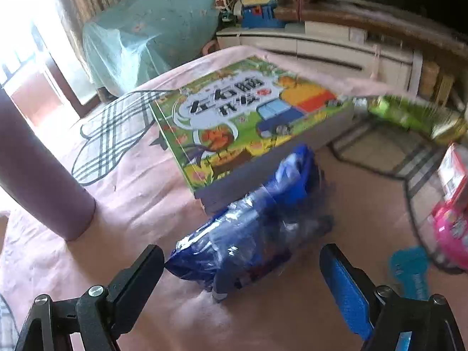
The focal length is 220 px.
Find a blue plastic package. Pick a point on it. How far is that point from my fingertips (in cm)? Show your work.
Where the fingertips would meet: pixel (238, 244), depth ≈ 13.1 cm
Blue plastic package: pixel (249, 239), depth ≈ 9.7 cm
Ahead = object depth - fingertip depth = 9.7 - 13.1 = -3.4 cm
Right of the fingertips ≈ 0.5 cm
Down from the fingertips ≈ -1.1 cm
Straight-line distance = √(ahead² + right² + down²) = √((-3.4)² + 0.5² + (-1.1)²) = 3.6 cm
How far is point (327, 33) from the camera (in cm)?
81.6
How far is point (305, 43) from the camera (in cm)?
89.8
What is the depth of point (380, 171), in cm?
15.4
